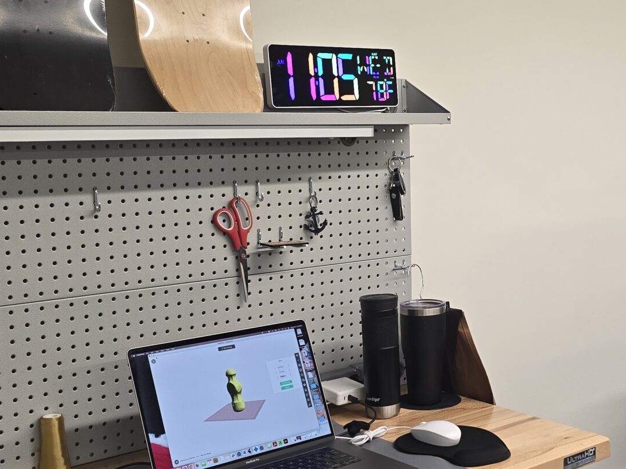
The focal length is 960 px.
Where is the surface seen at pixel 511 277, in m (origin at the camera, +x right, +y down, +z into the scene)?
(0.51, 0.11, 2.42)

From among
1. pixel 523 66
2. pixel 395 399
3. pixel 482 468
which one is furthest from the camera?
pixel 523 66

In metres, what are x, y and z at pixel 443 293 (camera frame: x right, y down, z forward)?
(0.31, 0.14, 2.30)

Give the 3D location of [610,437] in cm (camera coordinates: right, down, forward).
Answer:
(86, 59, 270)

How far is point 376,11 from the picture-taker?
2161 millimetres

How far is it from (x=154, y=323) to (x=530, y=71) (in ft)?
3.85

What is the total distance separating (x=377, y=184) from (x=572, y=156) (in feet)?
2.27

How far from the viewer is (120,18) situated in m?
1.84

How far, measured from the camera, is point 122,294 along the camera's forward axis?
1.85 m

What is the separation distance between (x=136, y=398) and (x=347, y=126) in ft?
2.10

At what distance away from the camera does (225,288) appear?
6.43 feet

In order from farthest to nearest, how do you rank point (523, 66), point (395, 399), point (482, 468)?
point (523, 66), point (395, 399), point (482, 468)

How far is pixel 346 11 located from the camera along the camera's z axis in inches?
83.3

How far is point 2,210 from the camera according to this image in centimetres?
172

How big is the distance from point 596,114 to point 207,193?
1212mm

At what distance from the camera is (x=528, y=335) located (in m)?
2.47

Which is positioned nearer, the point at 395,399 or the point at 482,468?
the point at 482,468

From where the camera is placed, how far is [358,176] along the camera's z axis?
2.11 m

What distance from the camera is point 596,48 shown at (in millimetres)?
2577

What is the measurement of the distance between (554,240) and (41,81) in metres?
1.40

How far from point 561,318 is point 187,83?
1263 millimetres

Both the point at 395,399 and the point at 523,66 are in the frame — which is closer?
the point at 395,399

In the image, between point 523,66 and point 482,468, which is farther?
point 523,66
